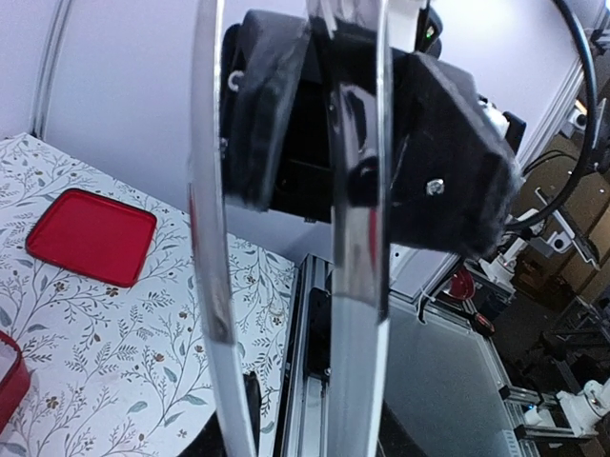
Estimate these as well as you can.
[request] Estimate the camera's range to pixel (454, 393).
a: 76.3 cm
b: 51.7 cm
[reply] b
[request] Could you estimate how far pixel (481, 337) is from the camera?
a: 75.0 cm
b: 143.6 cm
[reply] a
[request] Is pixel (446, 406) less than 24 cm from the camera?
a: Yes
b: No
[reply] b
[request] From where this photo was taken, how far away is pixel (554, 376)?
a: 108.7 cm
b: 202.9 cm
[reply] b
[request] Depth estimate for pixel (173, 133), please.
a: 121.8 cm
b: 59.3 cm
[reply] b
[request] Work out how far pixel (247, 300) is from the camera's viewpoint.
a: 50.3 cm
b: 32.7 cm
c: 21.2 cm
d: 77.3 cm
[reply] a
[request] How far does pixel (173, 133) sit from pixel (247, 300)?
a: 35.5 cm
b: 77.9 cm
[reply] a
